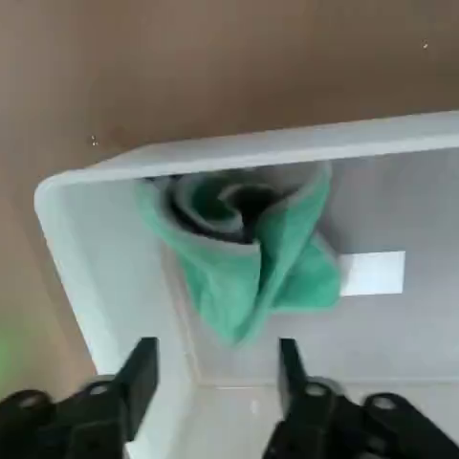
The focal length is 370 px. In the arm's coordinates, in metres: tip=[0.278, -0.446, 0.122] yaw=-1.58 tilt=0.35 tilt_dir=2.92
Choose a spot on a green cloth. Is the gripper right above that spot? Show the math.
Green cloth: at (261, 259)
Spot straight below the gripper: (235, 269)
Error right in the image ≈ 0.014 m
Error up in the image ≈ -0.004 m
Image right, in the arm's axes = (cos(yaw), sin(yaw)) = (cos(-1.58), sin(-1.58)) = (-0.009, -1.000)
Image up, in the arm's axes = (-sin(yaw), cos(yaw)) = (1.000, -0.009)
Move = error right × image right + error up × image up = 0.014 × (-0.009, -1.000) + (-0.004) × (1.000, -0.009) = (-0.004, -0.014) m
New position = tip + move = (0.278, -0.446) + (-0.004, -0.014) = (0.274, -0.460) m
Length of the move = √((-0.004)² + (-0.014)²) = 0.015 m
Lined up (within 0.02 m)? 0.015 < 0.02, so yes
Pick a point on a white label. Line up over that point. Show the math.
White label: at (373, 273)
Spot straight below the gripper: (235, 269)
Error right in the image ≈ 0.095 m
Error up in the image ≈ -0.034 m
Image right, in the arm's axes = (cos(yaw), sin(yaw)) = (cos(-1.58), sin(-1.58)) = (-0.009, -1.000)
Image up, in the arm's axes = (-sin(yaw), cos(yaw)) = (1.000, -0.009)
Move = error right × image right + error up × image up = 0.095 × (-0.009, -1.000) + (-0.034) × (1.000, -0.009) = (-0.035, -0.095) m
New position = tip + move = (0.278, -0.446) + (-0.035, -0.095) = (0.243, -0.541) m
Length of the move = √((-0.035)² + (-0.095)²) = 0.101 m
Lined up before moving (within 0.02 m)? 0.101 ≥ 0.02, so no
